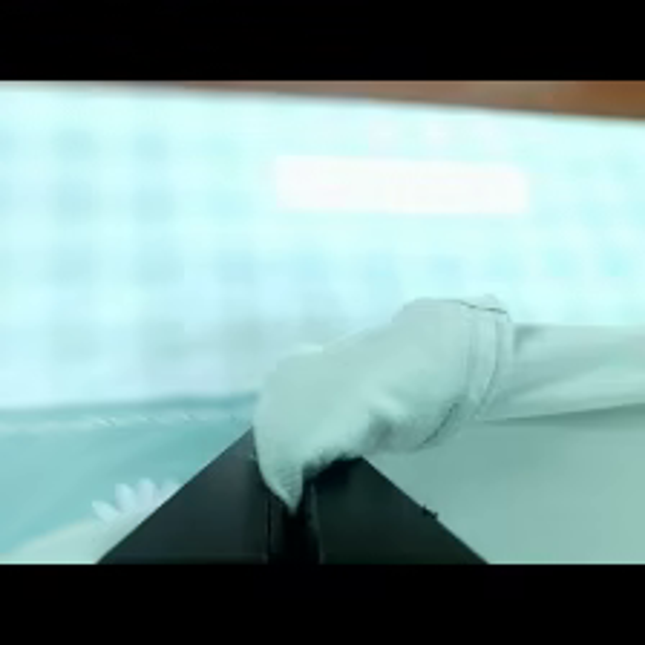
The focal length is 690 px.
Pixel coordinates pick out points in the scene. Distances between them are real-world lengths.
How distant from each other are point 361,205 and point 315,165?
0.215 ft

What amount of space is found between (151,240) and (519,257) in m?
0.405

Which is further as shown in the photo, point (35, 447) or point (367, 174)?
point (367, 174)

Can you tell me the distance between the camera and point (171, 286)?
0.636 m

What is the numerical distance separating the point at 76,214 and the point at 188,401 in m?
0.205

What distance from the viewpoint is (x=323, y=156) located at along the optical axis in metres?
0.747

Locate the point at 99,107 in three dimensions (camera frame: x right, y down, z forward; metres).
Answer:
(-0.199, -0.224, 0.686)

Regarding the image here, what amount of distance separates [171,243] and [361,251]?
194 millimetres

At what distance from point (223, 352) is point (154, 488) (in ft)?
0.447

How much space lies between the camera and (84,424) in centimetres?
55.6

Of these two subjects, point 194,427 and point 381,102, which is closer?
point 194,427

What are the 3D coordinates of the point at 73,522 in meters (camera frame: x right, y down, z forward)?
(-0.171, 0.143, 0.522)

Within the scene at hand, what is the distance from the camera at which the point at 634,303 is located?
31.25 inches

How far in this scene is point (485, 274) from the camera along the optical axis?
0.749 metres

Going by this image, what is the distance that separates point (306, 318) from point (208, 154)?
0.200 meters

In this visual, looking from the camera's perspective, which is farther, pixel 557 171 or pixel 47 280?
pixel 557 171

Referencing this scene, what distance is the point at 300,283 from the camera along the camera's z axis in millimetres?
677

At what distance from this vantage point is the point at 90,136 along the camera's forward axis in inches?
26.39

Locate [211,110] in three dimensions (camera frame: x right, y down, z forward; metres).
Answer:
(-0.093, -0.235, 0.726)

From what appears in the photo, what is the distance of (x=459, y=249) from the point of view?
0.753 m

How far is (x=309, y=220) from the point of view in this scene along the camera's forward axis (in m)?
0.710
